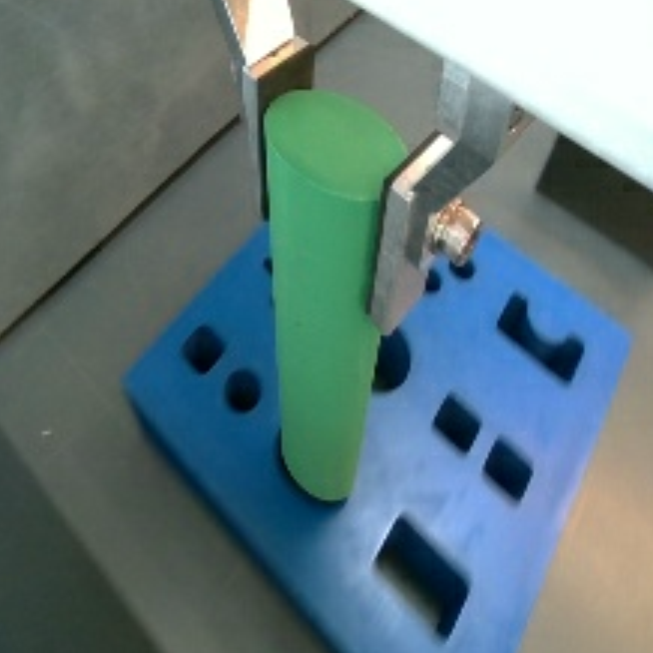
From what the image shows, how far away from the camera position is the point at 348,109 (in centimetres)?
13.9

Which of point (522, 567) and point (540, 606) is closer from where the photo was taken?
point (522, 567)

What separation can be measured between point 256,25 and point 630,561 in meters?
0.316

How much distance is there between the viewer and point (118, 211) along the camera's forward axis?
38.0 centimetres

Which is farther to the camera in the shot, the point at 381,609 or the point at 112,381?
the point at 112,381

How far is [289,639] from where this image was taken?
0.261 meters

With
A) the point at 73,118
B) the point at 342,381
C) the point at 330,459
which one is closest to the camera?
the point at 342,381

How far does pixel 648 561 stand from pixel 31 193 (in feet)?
1.507

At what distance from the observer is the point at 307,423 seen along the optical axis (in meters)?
0.194

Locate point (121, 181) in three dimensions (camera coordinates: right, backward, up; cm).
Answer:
(-17.0, -38.0, 9.0)

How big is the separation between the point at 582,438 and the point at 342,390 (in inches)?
6.95

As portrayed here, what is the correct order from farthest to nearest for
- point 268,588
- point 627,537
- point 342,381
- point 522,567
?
point 627,537
point 268,588
point 522,567
point 342,381

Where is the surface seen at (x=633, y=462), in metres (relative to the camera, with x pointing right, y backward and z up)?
(0.208, -0.325, -0.070)

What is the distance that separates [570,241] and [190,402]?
1.104 ft

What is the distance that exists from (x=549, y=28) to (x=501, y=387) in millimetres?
236

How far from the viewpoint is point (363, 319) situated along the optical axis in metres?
0.153

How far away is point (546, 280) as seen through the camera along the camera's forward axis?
32.5 cm

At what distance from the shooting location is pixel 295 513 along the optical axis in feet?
0.797

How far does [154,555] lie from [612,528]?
0.942ft

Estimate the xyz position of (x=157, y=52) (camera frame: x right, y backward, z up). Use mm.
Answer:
(-144, -394, 175)

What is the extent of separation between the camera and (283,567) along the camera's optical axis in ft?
0.759

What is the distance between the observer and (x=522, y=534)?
24.9 centimetres

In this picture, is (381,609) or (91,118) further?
(91,118)
